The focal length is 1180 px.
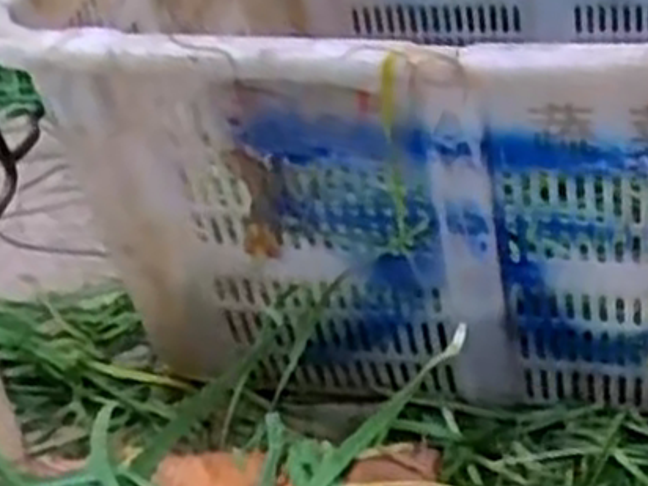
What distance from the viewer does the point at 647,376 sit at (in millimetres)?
837

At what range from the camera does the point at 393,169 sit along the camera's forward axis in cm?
76.6

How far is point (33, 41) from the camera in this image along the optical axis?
76.3 cm

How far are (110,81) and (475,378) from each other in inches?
13.33

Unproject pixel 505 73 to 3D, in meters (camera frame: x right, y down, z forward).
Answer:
(0.107, -0.100, 0.680)

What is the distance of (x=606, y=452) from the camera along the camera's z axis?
0.834 meters

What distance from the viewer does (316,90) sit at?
0.734 meters

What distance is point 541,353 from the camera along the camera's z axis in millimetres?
850

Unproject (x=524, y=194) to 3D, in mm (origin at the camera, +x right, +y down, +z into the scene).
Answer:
(132, -32, 759)

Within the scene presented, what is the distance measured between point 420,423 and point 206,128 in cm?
27.4

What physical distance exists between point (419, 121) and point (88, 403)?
0.399 m

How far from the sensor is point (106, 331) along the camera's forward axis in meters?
1.052

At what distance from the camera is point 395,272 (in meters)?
0.832

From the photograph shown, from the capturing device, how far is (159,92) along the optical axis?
0.765 meters

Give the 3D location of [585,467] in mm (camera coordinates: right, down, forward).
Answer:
(188, 162, 830)

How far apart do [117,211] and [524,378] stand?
1.052ft
